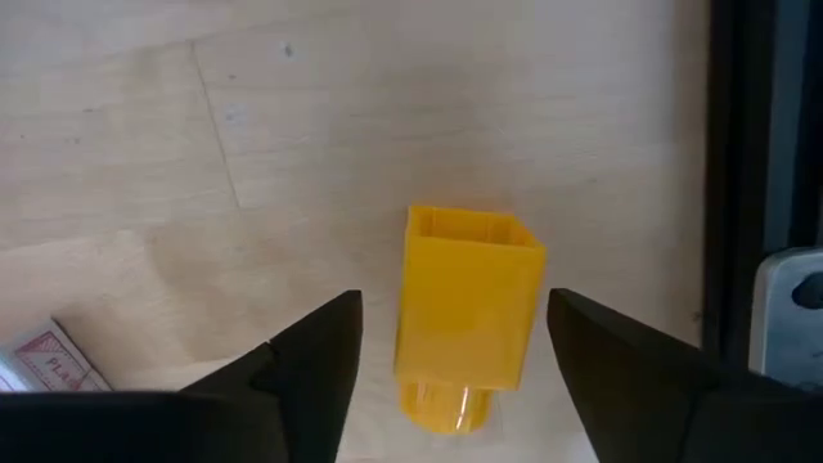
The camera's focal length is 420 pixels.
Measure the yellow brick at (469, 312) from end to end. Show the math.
True size ≈ 5.6 cm
Edge pixels: (458, 433), (479, 211)
Size in pixels = √((479 − 458)² + (433 − 211)²) = 223 px
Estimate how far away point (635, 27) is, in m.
0.103
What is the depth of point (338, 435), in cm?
8.6
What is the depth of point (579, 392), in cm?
8.9
